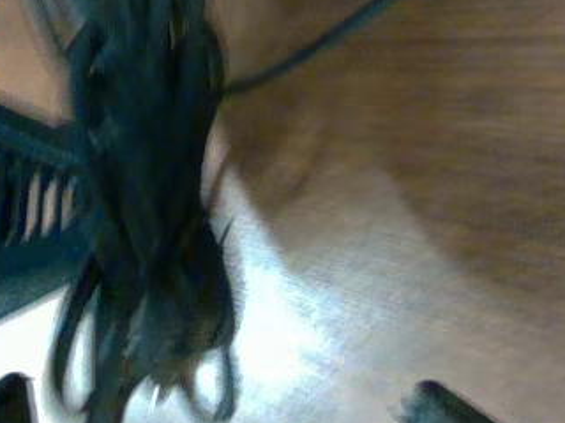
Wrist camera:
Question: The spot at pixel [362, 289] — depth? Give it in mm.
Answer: Around 166 millimetres.

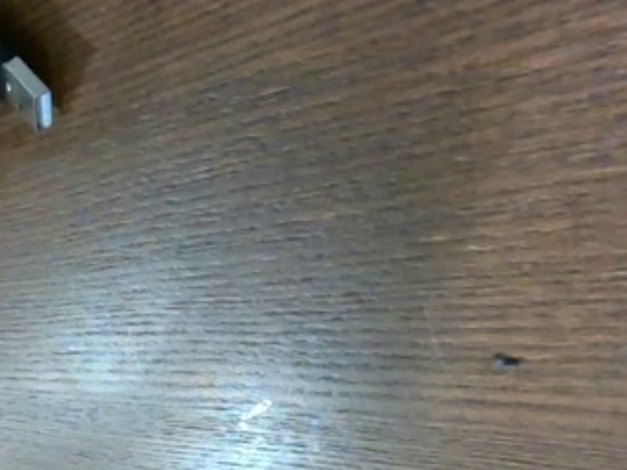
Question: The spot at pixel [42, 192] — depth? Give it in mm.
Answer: Around 162 millimetres.

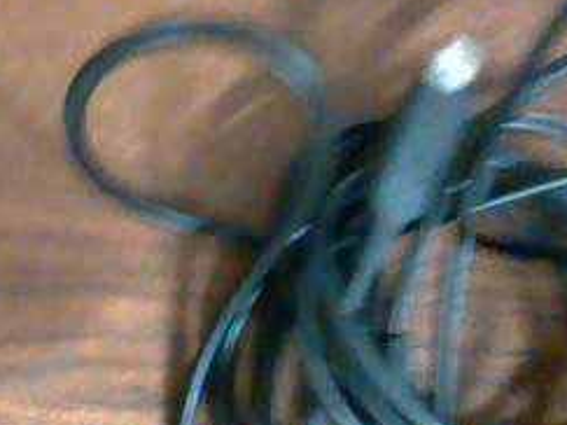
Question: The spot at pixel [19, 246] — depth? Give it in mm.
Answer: Around 135 millimetres.

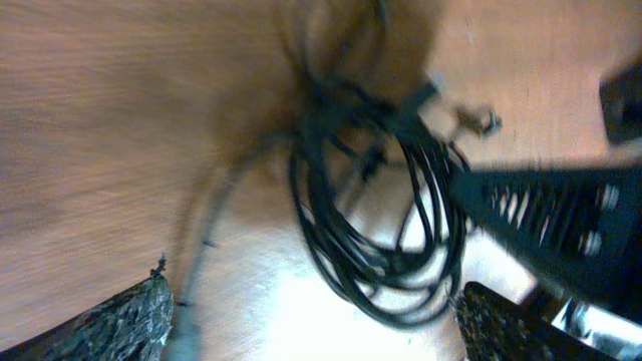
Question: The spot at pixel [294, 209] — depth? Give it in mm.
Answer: Around 162 millimetres.

